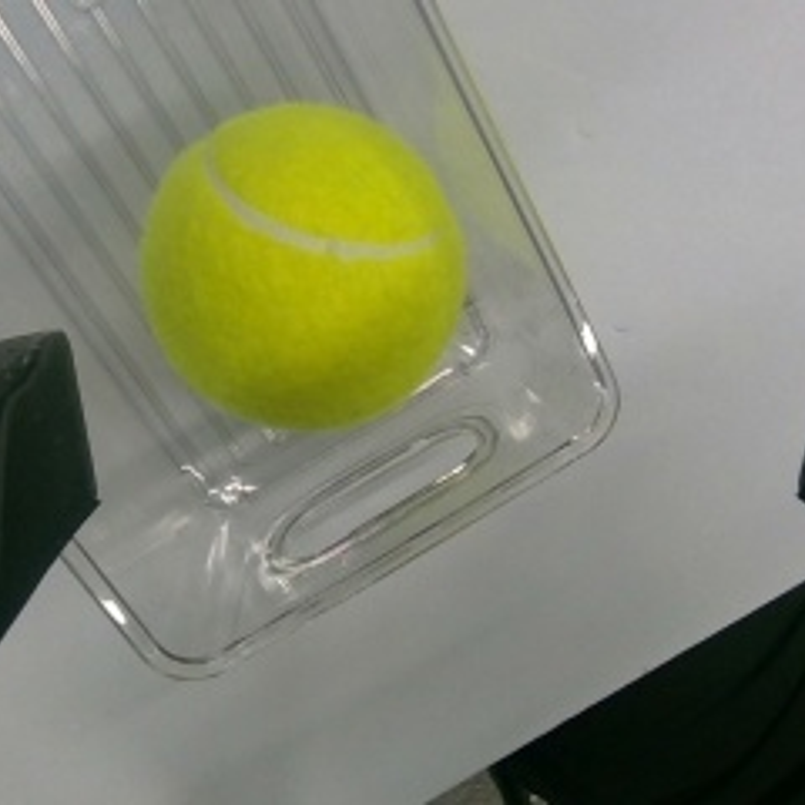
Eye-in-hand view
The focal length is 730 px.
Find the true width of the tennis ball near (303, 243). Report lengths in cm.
6.0 cm
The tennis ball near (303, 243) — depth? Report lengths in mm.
123 mm
